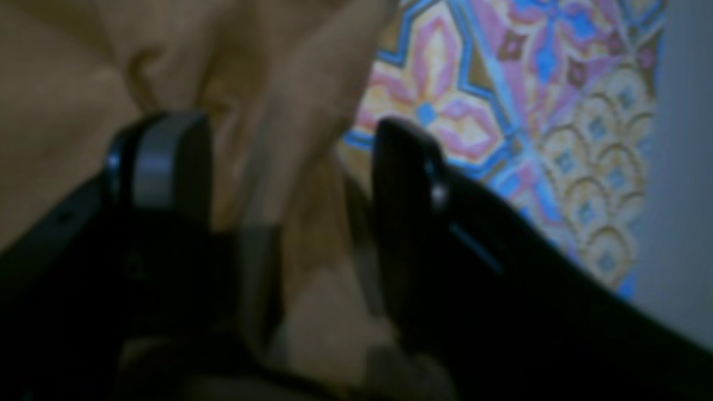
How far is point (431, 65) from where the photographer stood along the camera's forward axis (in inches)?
7.36

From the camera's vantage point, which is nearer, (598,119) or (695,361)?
(695,361)

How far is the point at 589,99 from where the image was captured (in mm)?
242

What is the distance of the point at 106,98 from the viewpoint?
0.109m

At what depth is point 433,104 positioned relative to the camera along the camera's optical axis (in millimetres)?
189

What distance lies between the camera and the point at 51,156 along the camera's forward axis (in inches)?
4.13

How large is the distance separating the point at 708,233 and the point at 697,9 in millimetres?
128

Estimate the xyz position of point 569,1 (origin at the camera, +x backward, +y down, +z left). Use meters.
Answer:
(-0.230, -0.092, -0.096)

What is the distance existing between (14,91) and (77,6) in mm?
26

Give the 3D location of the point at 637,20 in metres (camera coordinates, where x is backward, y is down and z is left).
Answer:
(-0.260, -0.092, -0.141)

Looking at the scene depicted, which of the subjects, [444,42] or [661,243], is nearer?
[444,42]

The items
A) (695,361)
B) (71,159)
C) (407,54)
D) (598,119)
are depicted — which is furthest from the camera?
(598,119)

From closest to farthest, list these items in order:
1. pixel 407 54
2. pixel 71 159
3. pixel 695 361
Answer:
pixel 695 361
pixel 71 159
pixel 407 54

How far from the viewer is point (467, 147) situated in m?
0.199

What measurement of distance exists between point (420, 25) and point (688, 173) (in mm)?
199

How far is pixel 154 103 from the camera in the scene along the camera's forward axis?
11.3 centimetres

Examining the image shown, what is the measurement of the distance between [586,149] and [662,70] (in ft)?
0.250

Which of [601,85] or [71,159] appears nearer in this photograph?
[71,159]

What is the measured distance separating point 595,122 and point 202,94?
0.199m

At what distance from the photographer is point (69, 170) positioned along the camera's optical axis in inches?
4.20

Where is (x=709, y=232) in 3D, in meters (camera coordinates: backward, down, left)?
(-0.307, 0.018, -0.201)

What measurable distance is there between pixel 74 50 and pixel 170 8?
0.026m

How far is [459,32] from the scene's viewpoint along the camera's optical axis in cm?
19.5
